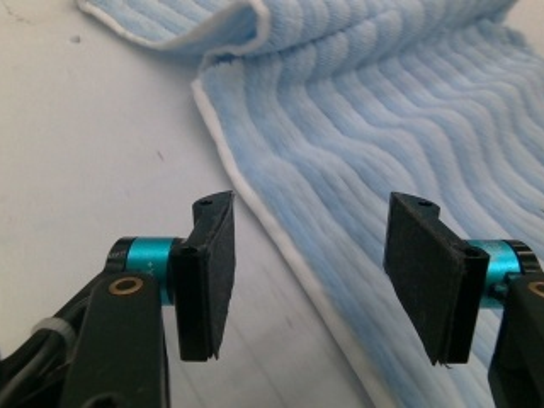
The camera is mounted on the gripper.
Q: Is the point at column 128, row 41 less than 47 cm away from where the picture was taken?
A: Yep.
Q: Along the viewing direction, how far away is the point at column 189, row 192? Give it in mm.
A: From the lens, the point at column 189, row 192 is about 152 mm away.
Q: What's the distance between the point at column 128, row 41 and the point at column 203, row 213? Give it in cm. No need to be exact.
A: Measured in 3D, the distance from the point at column 128, row 41 to the point at column 203, row 213 is 17 cm.
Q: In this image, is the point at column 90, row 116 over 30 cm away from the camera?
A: Nope.
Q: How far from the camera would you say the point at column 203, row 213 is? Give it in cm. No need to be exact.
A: The camera is separated from the point at column 203, row 213 by 9 cm.
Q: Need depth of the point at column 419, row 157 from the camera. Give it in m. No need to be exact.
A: The point at column 419, row 157 lies at roughly 0.19 m from the camera.
